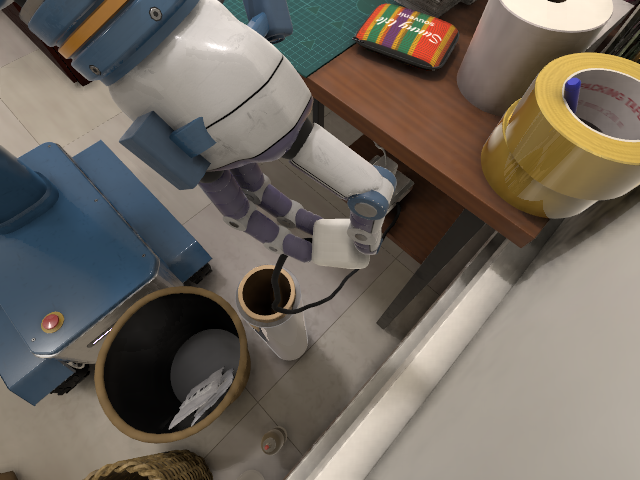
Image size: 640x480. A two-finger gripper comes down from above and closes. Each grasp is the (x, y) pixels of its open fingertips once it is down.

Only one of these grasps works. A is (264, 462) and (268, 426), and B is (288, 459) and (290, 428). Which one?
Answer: A

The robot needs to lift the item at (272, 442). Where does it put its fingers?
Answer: [[259, 432], [280, 456]]

